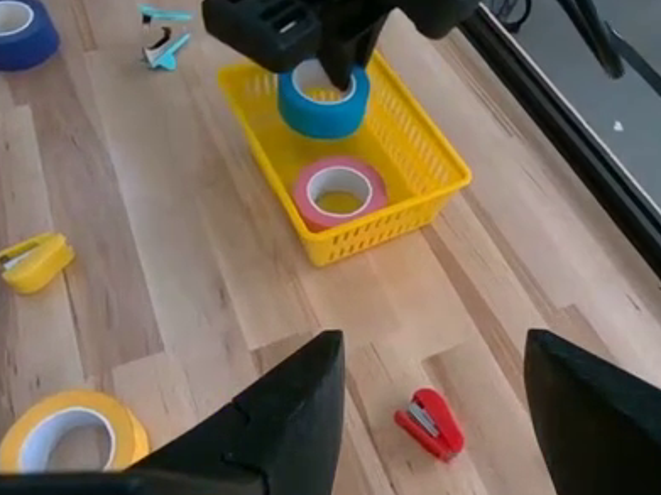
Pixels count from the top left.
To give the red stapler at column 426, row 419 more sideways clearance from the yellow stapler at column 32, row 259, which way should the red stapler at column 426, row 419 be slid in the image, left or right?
right
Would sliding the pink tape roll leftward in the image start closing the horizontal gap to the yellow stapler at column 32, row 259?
yes
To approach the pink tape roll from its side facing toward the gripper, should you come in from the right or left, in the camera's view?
right
